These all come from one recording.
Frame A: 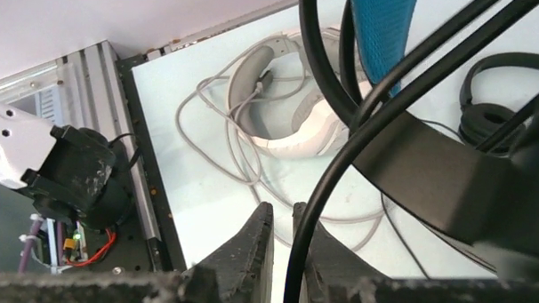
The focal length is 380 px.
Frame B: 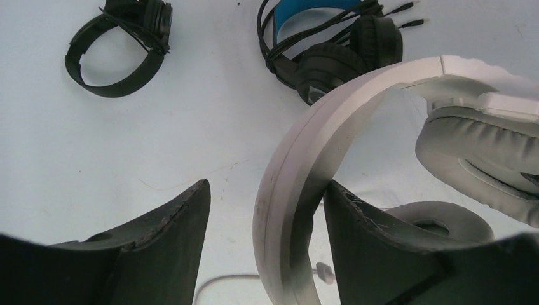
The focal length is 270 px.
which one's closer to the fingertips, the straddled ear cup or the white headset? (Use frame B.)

The white headset

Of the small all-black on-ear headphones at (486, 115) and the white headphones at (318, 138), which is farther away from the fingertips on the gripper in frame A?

The small all-black on-ear headphones

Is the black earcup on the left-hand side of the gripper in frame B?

No

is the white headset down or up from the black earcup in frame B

Down

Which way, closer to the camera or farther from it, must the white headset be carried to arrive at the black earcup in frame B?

Farther

